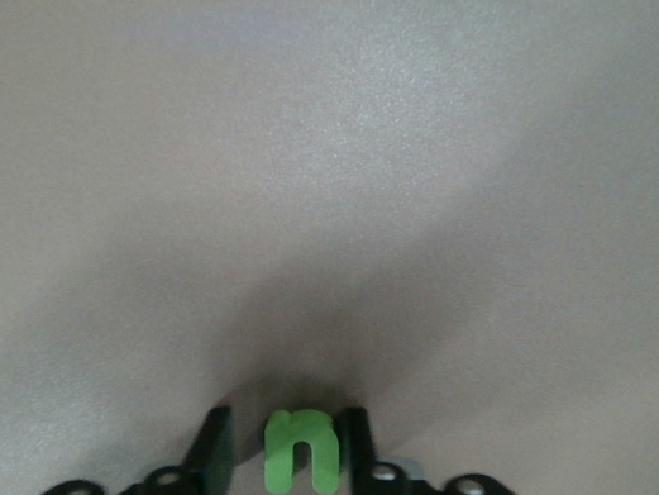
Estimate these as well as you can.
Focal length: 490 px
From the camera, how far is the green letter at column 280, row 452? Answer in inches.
About 5.7 in
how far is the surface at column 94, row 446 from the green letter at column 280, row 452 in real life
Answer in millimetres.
About 61 mm
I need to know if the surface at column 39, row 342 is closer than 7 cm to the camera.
No
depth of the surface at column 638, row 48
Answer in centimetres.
About 14.8 cm
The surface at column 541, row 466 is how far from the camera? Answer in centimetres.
About 15.8 cm
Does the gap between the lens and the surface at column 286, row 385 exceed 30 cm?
No
